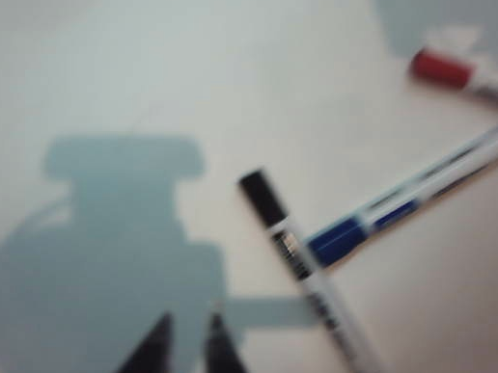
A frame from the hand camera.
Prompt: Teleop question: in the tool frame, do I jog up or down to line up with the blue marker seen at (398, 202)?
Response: The gripper should go down.

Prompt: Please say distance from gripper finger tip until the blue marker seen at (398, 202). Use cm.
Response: roughly 17.6cm

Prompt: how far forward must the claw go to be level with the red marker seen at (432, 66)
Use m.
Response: I'd say 0.188m.

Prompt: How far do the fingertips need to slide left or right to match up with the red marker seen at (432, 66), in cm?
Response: For the red marker seen at (432, 66): 12.4cm right.

